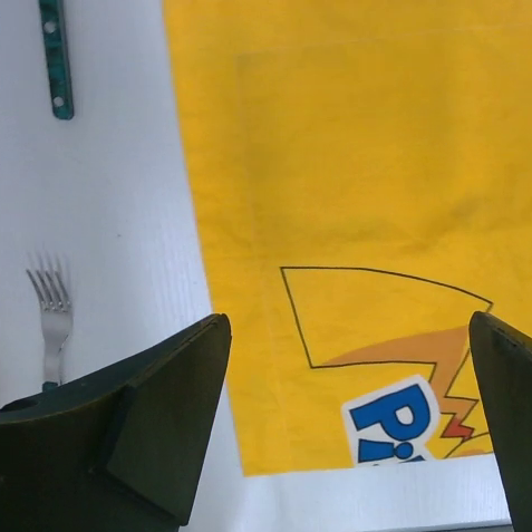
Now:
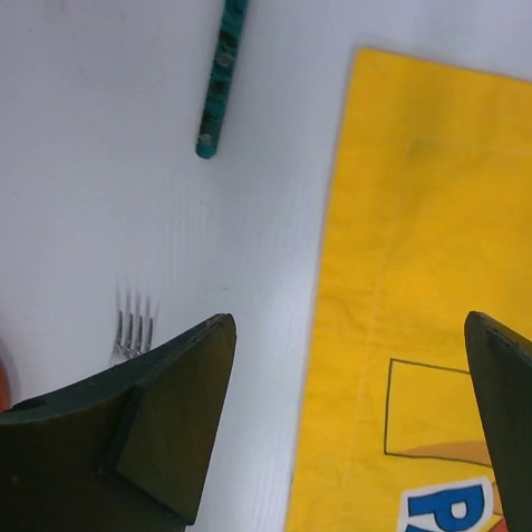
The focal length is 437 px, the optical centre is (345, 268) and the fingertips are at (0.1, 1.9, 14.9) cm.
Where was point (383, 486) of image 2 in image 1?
[320, 402]
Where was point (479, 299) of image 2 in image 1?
[348, 193]
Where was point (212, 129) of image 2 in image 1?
[61, 92]
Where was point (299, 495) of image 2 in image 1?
[243, 424]
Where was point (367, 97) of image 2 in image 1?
[184, 29]
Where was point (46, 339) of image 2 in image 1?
out of view
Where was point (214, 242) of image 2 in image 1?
[97, 194]
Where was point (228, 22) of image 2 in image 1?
out of view
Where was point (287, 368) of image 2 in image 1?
[193, 299]
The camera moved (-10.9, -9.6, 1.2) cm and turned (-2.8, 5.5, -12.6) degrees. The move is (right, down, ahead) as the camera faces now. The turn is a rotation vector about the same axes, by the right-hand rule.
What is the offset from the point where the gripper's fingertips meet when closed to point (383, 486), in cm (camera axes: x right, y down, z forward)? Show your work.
In image 1: (320, 402)
Lens distortion: small
Without the rotation = (320, 402) rotated by (2.8, -5.5, 12.6) degrees = (252, 367)
Parallax in x = 252 - 383 = -131 px
Pixels from centre = 252 - 345 = -93 px
Depth = (focal length * move right - pixels from centre * move ahead) / parallax = (437 * (-10.9) - (-93) * 1.2) / (-131) = (-4763.3 - (-111.6)) / (-131) = -4651.7 / (-131) = 35.5 cm
Right of the camera ≈ 3.0 cm
Down from the camera ≈ 17.9 cm
Offset = (right, down, depth) - fingertips = (3.0, 17.9, 35.5) - (0.1, 1.9, 14.9) = (2.9, 16.0, 20.6) cm
Would closing now pinch that exact spot? no
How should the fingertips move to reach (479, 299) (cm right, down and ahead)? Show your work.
In image 1: (348, 193)
Lens distortion: small
Without the rotation = (348, 193) rotated by (2.8, -5.5, 12.6) degrees = (325, 169)
Parallax in x = 325 - 479 = -154 px
Pixels from centre = 325 - 345 = -20 px
Depth = (focal length * move right - pixels from centre * move ahead) / parallax = (437 * (-10.9) - (-20) * 1.2) / (-154) = (-4763.3 - (-24)) / (-154) = -4739.3 / (-154) = 30.8 cm
Right of the camera = (x - centre x) * depth / focal length = (479 - 345) * 30.8 / 437 = 9.4 cm
Down from the camera = (y - centre y) * depth / focal length = (299 - 268) * 30.8 / 437 = 2.2 cm
Offset = (right, down, depth) - fingertips = (9.4, 2.2, 30.8) - (0.1, 1.9, 14.9) = (9.3, 0.3, 15.9) cm
Would closing now pinch that exact spot? no
